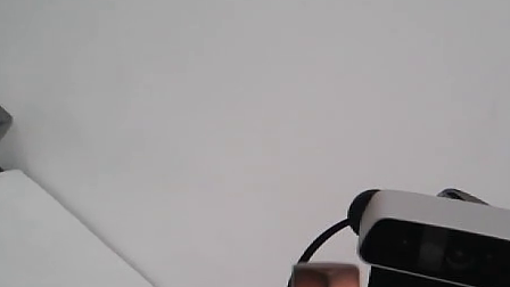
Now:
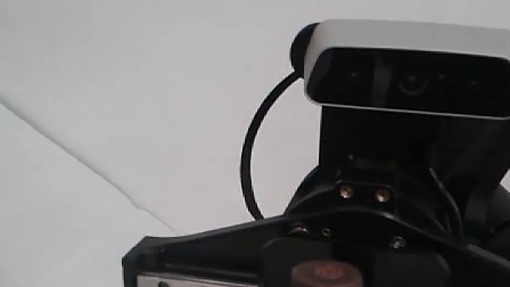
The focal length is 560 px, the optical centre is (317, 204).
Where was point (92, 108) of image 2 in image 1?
[162, 229]
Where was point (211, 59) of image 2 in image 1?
[273, 189]
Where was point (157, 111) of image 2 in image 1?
[220, 233]
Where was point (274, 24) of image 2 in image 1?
[334, 160]
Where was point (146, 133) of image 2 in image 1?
[207, 254]
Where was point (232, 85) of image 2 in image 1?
[291, 213]
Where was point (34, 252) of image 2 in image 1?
out of view
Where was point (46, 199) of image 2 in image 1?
out of view
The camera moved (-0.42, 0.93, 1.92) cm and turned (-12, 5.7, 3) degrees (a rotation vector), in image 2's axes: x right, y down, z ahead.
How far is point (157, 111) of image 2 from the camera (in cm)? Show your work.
Match in image 1: (220, 233)
Lens distortion: small
With the camera's turn undone = (220, 233) rotated by (12, -5.7, -3) degrees = (158, 121)
Shift in y = 121 - 111 = 10 px
Pixels from centre = 121 - 204 = -83 px
Depth = (focal length * move down - pixels from centre * move ahead) / shift = (560 * 0.93 - (-83) * 1.92) / 10 = (520.8 - (-159.36)) / 10 = 680.16 / 10 = 68.0 cm
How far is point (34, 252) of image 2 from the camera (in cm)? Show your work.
Match in image 1: out of view, so can't triangulate
Depth ~ 54.7 cm
